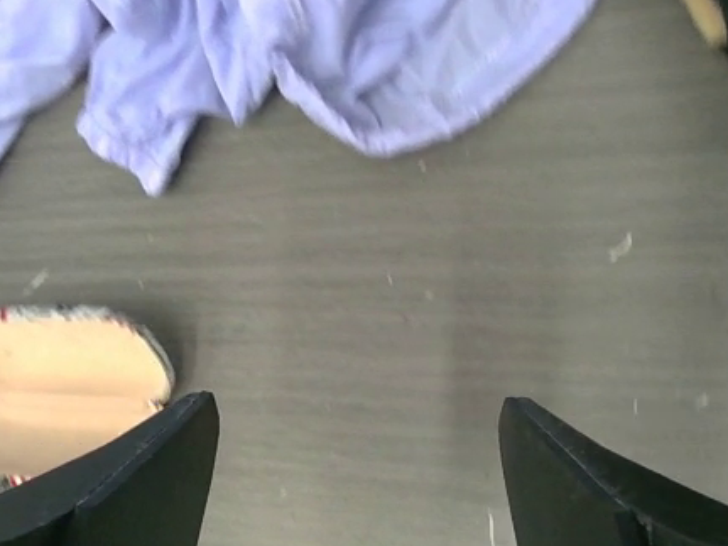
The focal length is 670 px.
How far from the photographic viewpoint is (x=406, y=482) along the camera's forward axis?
30.4 cm

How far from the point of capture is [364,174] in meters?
0.342

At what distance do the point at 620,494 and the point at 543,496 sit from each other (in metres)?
0.029

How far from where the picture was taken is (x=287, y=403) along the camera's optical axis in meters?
0.334

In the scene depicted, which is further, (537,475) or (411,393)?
(411,393)

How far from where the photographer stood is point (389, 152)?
13.36 inches

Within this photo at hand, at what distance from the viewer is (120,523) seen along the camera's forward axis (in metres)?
0.091

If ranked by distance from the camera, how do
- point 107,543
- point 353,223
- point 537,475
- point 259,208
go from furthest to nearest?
point 259,208 > point 353,223 > point 537,475 > point 107,543

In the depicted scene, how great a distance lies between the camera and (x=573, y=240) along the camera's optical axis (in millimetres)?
298

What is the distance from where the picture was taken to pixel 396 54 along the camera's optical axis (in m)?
0.333

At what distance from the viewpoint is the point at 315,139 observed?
0.357 m

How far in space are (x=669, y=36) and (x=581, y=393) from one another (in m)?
0.161

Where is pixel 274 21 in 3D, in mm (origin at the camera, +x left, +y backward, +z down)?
(40, -307, -112)

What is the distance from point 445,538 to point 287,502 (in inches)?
3.22

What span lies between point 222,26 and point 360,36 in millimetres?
78

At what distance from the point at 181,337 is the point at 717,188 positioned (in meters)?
0.272

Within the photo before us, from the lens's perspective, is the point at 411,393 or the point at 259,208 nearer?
the point at 411,393

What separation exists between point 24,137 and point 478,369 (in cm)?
33.3

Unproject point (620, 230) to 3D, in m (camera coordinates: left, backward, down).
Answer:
(-0.112, -0.291, -0.018)

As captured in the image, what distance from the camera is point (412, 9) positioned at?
33.2cm

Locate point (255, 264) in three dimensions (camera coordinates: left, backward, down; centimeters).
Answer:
(5.8, -35.6, -0.4)

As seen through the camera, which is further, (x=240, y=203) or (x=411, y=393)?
(x=240, y=203)

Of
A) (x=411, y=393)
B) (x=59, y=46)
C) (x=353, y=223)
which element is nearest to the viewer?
(x=411, y=393)
